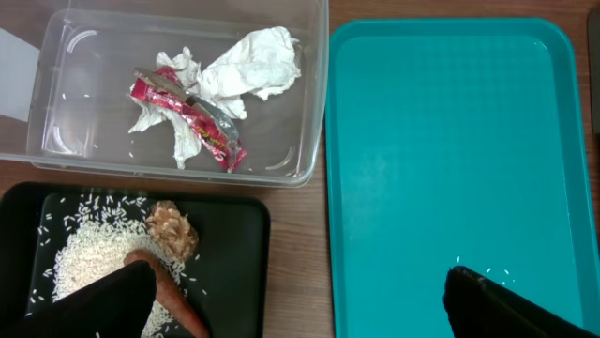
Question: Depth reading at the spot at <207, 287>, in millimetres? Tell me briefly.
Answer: 336 millimetres or so.

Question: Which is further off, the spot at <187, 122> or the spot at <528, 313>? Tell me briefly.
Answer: The spot at <187, 122>, I'd say.

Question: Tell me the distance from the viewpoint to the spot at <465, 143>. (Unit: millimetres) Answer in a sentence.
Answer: Its depth is about 364 millimetres.

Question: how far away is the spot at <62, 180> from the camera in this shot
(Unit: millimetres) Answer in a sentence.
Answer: It's 341 millimetres away.

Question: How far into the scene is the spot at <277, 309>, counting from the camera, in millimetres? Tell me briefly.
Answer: Maybe 338 millimetres.

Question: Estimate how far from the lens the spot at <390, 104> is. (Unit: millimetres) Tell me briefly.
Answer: Roughly 366 millimetres from the viewpoint.

